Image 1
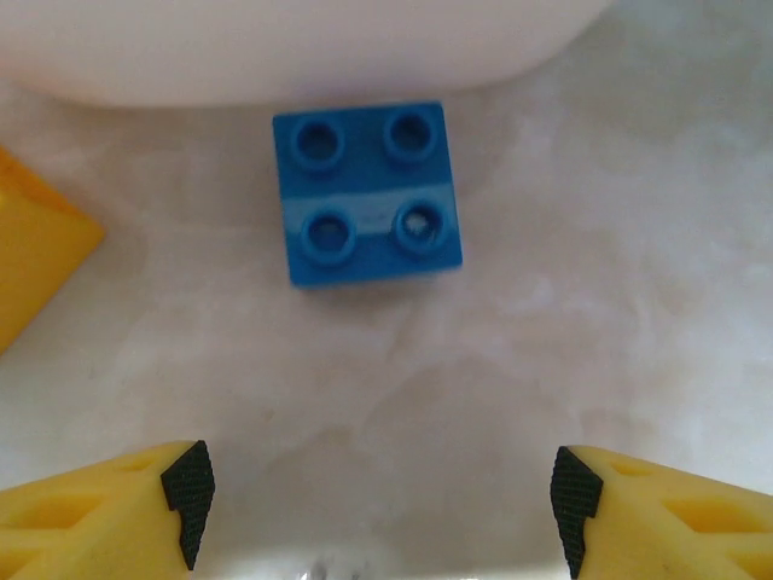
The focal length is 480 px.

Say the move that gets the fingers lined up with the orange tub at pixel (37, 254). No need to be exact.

Left by 6 centimeters, up by 4 centimeters.

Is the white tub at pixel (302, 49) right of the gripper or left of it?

Left.

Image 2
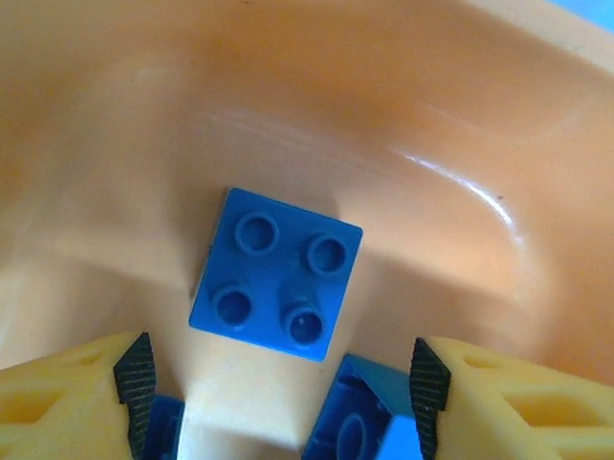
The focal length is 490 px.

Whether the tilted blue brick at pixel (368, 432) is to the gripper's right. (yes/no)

Yes.

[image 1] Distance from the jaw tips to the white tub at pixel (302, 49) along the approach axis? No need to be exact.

4 centimeters.

